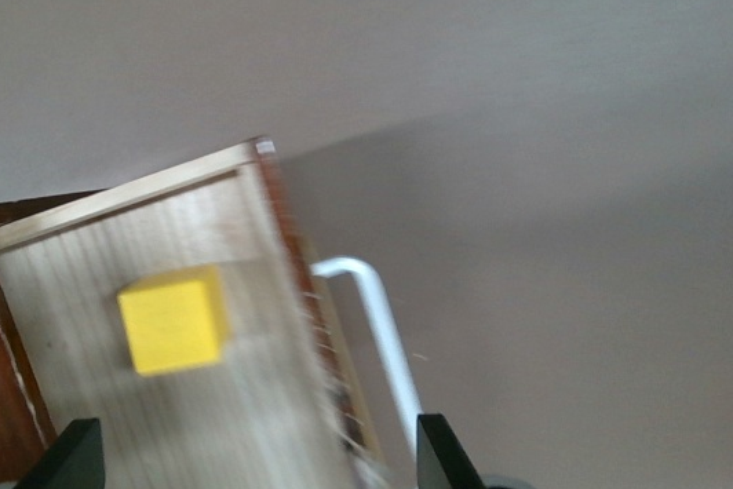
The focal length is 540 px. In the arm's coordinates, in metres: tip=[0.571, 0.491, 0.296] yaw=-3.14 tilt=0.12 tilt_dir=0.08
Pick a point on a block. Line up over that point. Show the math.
Block: pixel (174, 320)
Spot straight below the gripper: (298, 319)
Gap right in the picture ≈ -0.063 m
Gap up in the picture ≈ 0.000 m
Picture right, in the arm's axes = (cos(yaw), sin(yaw)) = (cos(-3.14), sin(-3.14)) = (-1.000, -0.002)
Picture up, in the arm's axes = (-sin(yaw), cos(yaw)) = (0.002, -1.000)
Move = gap right · picture right + gap up · picture up = -0.063 · (-1.000, -0.002) + 0.000 · (0.002, -1.000) = (0.063, 0.000) m
Target = tip + move = (0.571, 0.491) + (0.063, 0.000) = (0.634, 0.491) m
Length of the move = √(0.063² + 0.000²) = 0.063 m
Already lined up (within 0.02 m)? 0.063 ≥ 0.02, so no
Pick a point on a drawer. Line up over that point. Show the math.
Drawer: pixel (196, 452)
Spot straight below the gripper: (298, 319)
Gap right in the picture ≈ -0.073 m
Gap up in the picture ≈ -0.106 m
Picture right, in the arm's axes = (cos(yaw), sin(yaw)) = (cos(-3.14), sin(-3.14)) = (-1.000, -0.002)
Picture up, in the arm's axes = (-sin(yaw), cos(yaw)) = (0.002, -1.000)
Move = gap right · picture right + gap up · picture up = -0.073 · (-1.000, -0.002) + (-0.106) · (0.002, -1.000) = (0.073, 0.106) m
Target = tip + move = (0.571, 0.491) + (0.073, 0.106) = (0.644, 0.597) m
Length of the move = √(0.073² + 0.106²) = 0.129 m
Already lined up (within 0.02 m)? 0.129 ≥ 0.02, so no
